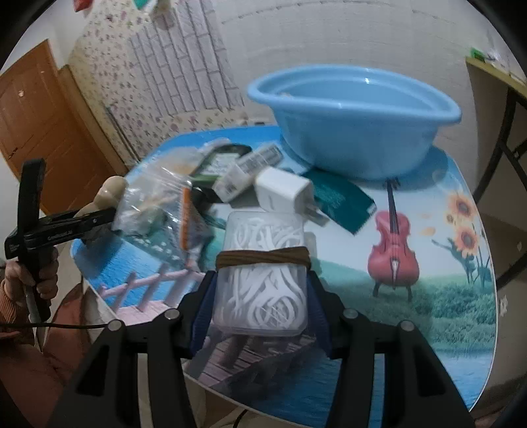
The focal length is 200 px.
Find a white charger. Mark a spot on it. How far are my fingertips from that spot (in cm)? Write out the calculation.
Where the fingertips would meet: pixel (263, 277), depth: about 12.9 cm
White charger: pixel (282, 191), depth: about 14.9 cm
Ahead = object depth - fingertip depth = 14.9 - 12.9 = 2.0 cm
Right of the fingertips: about 1.5 cm
Down from the fingertips: about -6.0 cm
Straight-line distance = sqrt(ahead^2 + right^2 + down^2) = sqrt(2.0^2 + 1.5^2 + (-6.0)^2) = 6.5 cm
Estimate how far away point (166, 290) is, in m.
0.15
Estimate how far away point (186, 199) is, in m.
0.17
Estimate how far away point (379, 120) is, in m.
0.10
